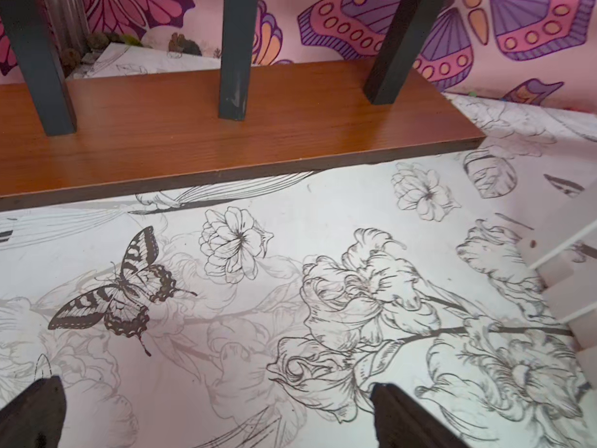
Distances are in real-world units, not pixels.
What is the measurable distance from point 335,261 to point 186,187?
0.425ft

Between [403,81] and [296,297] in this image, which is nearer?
[296,297]

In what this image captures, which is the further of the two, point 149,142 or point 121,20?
point 121,20

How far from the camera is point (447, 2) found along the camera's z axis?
15.56 inches

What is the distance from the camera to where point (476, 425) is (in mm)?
212

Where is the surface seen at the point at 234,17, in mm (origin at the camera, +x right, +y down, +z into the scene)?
(-49, -145, 235)

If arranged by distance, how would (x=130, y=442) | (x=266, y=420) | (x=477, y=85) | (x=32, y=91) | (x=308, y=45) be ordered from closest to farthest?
(x=130, y=442), (x=266, y=420), (x=32, y=91), (x=308, y=45), (x=477, y=85)

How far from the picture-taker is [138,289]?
201 mm

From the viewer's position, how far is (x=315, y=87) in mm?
360

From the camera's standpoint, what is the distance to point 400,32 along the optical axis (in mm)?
314

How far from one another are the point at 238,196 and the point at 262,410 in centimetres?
14.9

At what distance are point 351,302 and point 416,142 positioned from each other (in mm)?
172

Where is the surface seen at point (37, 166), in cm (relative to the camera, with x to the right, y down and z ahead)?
(-20.5, -4.2, 21.6)

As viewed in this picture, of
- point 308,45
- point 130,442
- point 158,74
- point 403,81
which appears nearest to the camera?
point 130,442

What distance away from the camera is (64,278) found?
190mm

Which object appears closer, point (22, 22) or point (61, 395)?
point (61, 395)

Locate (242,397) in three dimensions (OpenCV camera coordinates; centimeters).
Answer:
(-3.3, 9.1, 18.4)

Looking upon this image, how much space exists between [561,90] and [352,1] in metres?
0.27

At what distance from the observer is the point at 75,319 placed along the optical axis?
179mm

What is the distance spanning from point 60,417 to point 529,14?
51.6 cm

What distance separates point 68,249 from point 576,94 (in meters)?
0.58

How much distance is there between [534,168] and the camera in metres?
0.37

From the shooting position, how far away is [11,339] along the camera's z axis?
162 mm
